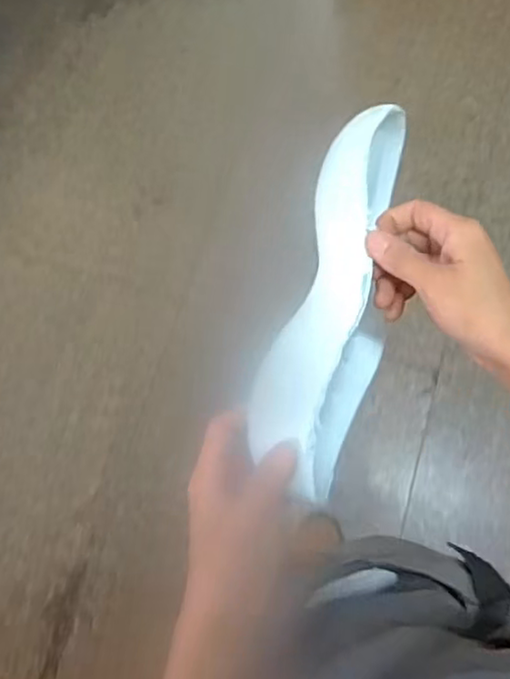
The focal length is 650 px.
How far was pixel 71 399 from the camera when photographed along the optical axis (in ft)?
4.888

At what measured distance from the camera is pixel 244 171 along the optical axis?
1.527m

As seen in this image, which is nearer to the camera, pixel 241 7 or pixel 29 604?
pixel 29 604

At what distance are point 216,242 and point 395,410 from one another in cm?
56.0

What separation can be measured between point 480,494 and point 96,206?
107.5 centimetres

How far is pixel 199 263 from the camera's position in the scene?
1.521 m

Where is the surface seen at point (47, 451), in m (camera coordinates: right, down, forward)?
(-0.435, 0.233, 1.473)

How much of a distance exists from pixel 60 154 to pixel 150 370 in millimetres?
577

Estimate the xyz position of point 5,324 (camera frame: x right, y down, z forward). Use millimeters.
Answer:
(-553, -39, 1542)

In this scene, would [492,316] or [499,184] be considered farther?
[499,184]

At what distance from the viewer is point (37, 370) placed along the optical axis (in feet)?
4.974

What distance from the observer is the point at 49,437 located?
147.6 cm

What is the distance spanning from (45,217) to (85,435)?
52.2 centimetres

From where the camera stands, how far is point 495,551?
1.339 meters

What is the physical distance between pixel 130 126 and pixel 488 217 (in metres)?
0.882

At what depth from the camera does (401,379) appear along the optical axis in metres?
1.376

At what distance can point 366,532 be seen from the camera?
1.368m

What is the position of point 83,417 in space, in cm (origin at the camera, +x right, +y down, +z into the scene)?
(-36.4, 16.3, 147.5)

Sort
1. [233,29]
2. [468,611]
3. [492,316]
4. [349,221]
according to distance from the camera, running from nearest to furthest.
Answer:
1. [492,316]
2. [349,221]
3. [468,611]
4. [233,29]

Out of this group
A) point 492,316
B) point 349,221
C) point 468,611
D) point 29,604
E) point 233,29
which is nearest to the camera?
point 492,316

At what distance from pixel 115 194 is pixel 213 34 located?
0.480 metres

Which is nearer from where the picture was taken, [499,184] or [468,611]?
[468,611]

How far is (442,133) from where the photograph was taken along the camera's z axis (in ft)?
4.880
